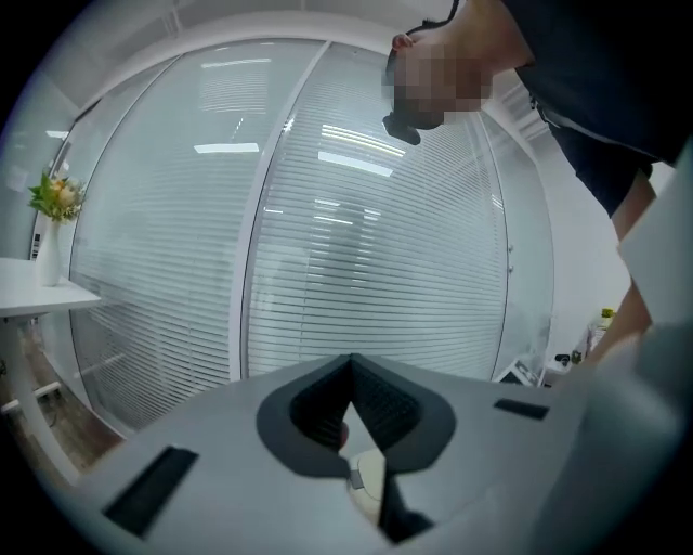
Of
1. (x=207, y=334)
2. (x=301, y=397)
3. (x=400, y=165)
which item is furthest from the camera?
(x=400, y=165)

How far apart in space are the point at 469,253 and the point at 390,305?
386mm

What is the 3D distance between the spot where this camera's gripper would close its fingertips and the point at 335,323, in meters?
0.340

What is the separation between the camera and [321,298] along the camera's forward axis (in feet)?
1.399

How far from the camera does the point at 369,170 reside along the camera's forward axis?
42.6 centimetres

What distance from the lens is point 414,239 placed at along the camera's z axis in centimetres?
47.1

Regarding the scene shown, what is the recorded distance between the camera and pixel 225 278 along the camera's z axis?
1.145 ft

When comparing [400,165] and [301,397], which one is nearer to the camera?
[301,397]

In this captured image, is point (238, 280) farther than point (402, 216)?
No

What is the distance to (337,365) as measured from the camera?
90 mm

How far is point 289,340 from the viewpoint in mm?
413

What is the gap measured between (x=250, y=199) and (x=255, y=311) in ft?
0.933

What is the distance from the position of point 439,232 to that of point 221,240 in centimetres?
64.1

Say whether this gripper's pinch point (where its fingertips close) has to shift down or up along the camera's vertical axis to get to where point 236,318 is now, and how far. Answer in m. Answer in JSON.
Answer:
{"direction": "down", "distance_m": 0.042}

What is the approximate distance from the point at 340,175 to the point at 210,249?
0.395 meters

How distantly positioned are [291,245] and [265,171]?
0.689ft

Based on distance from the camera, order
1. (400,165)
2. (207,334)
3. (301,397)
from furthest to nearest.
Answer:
(400,165) → (207,334) → (301,397)

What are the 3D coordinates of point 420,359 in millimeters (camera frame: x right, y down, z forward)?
(252, 277, 501)

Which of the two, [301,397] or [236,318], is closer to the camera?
[301,397]

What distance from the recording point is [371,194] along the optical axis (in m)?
0.433

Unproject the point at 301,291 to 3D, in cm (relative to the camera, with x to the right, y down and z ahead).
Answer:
(-11.8, 3.2, 41.3)

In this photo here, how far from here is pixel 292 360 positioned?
417mm

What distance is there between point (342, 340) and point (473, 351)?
587 millimetres

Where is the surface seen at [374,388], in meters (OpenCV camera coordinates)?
(0.015, 0.060, 0.078)

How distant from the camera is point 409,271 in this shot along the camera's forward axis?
0.474 metres

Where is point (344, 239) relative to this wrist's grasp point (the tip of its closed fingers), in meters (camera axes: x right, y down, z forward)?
(-0.014, -0.159, 0.315)

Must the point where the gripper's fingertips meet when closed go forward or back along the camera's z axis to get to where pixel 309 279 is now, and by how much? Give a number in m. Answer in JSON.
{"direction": "forward", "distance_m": 0.305}
